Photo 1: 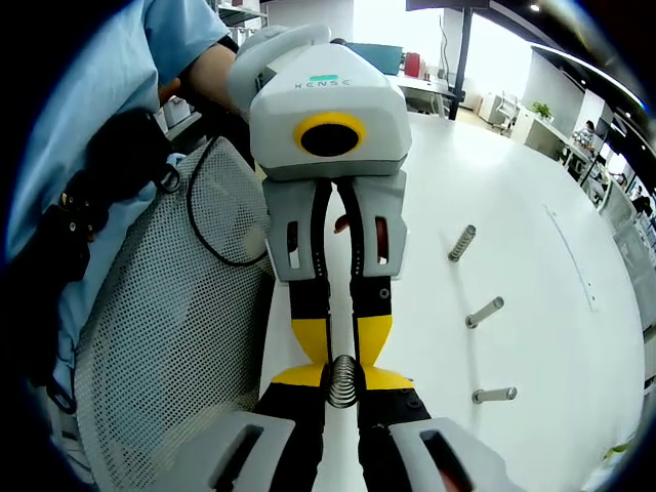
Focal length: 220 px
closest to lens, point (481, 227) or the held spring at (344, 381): the held spring at (344, 381)
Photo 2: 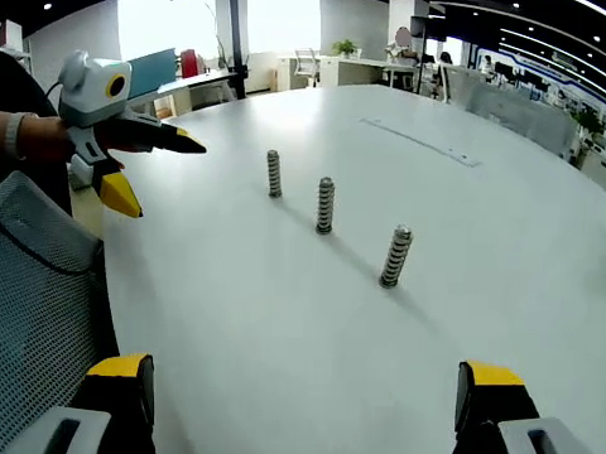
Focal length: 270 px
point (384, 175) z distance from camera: 37 centimetres
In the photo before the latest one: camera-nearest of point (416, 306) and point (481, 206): point (416, 306)
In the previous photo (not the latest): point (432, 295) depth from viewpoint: 23 centimetres
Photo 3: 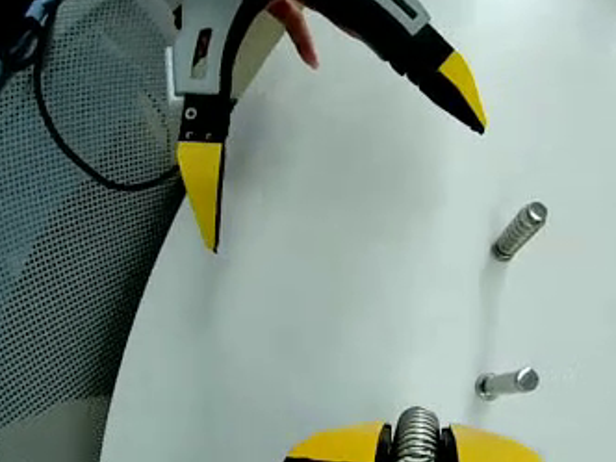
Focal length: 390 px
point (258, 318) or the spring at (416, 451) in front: the spring at (416, 451)
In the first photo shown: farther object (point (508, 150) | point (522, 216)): point (508, 150)
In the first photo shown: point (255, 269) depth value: 26 centimetres
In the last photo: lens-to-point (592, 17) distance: 35 centimetres
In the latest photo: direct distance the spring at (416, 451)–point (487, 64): 34 centimetres
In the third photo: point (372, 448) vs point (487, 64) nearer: point (372, 448)
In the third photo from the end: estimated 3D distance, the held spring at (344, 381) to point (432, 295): 17 centimetres
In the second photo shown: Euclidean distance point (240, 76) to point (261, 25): 386 centimetres
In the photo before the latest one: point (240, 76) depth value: 96 centimetres
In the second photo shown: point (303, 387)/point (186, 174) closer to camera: point (303, 387)
